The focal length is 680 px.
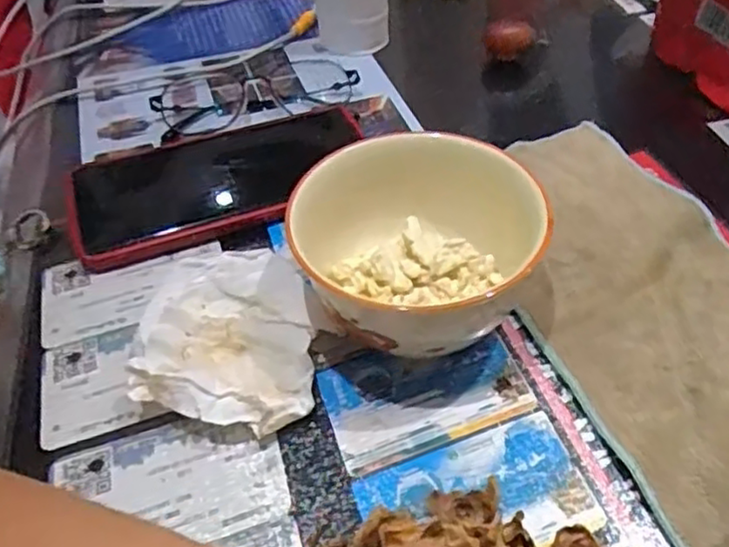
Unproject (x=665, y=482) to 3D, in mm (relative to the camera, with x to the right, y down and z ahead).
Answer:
(122, 84, 268)

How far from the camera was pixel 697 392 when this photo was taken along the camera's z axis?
11.31 inches

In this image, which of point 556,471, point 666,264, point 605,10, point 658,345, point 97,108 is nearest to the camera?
point 556,471

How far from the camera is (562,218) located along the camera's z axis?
36.9cm

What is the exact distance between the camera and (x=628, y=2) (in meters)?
0.572

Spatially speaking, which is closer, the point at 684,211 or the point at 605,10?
the point at 684,211

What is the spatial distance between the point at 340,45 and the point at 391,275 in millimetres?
255

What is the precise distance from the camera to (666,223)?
36.2cm

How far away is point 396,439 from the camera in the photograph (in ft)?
0.975

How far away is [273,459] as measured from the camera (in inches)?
11.64

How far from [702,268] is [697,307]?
2.6 centimetres

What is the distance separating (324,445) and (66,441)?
0.107m

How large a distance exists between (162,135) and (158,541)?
307 mm

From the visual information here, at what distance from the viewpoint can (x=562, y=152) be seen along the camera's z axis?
1.359 ft

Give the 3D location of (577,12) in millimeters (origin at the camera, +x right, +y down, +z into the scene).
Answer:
(268, -329, 802)

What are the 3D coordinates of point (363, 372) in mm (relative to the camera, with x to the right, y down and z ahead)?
(1, 45, 322)

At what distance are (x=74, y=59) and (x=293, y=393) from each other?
36.8 cm

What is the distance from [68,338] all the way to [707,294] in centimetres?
31.4

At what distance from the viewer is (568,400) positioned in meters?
0.303

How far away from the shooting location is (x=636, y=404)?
291mm

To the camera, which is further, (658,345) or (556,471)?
(658,345)

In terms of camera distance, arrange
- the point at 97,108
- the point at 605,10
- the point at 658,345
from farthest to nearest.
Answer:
1. the point at 605,10
2. the point at 97,108
3. the point at 658,345

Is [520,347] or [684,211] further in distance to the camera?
[684,211]
